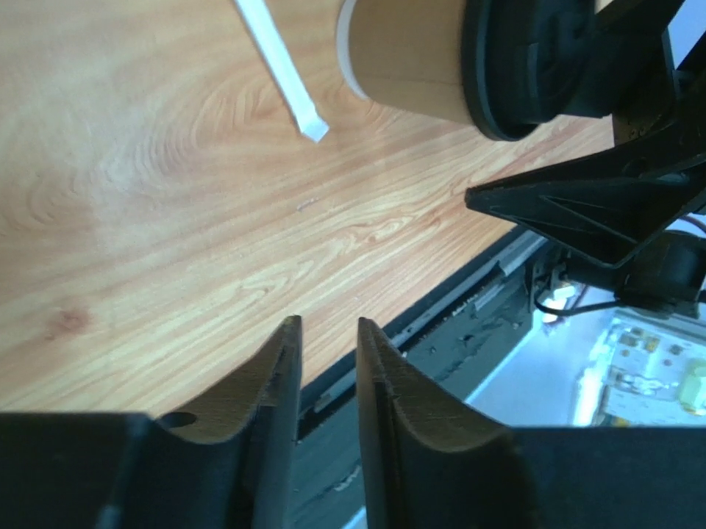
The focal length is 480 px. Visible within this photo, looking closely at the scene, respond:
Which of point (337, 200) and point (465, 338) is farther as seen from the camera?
point (465, 338)

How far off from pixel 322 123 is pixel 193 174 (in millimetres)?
76

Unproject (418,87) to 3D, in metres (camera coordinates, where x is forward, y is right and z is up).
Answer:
(0.231, 0.031, 0.085)

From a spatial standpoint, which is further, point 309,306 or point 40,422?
point 309,306

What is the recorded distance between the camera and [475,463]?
0.142ft

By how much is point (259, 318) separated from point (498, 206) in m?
0.14

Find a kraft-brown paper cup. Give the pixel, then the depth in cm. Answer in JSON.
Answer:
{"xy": [404, 54], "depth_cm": 22.6}

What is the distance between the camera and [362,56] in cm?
24.7

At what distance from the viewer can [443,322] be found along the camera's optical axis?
42.1 centimetres

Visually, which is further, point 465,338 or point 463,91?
point 465,338

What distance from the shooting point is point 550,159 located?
492mm

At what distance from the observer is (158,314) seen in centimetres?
21.7

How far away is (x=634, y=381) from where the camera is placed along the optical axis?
82.3 cm

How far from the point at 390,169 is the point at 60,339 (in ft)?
0.69

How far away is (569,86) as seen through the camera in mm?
223

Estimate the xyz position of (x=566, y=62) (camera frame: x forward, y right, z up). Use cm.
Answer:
(21.5, 9.4, 9.0)

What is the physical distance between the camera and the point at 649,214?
21.7cm

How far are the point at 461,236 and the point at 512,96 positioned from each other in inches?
8.18
